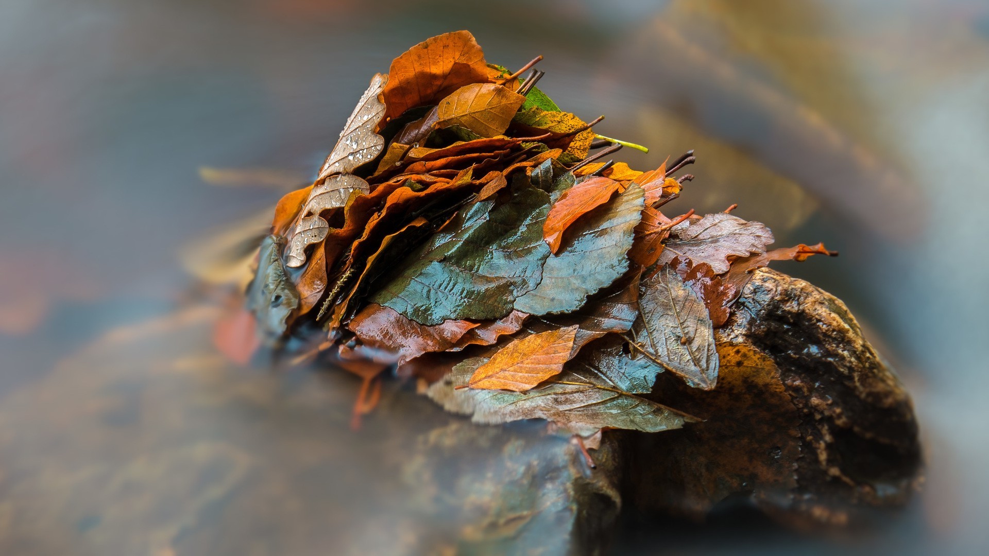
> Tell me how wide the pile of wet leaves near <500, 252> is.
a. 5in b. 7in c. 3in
b.
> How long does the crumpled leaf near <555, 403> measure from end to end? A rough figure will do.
4in
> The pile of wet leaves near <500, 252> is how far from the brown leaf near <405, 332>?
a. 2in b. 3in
a.
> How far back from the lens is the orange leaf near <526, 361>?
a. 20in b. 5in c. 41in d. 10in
d.
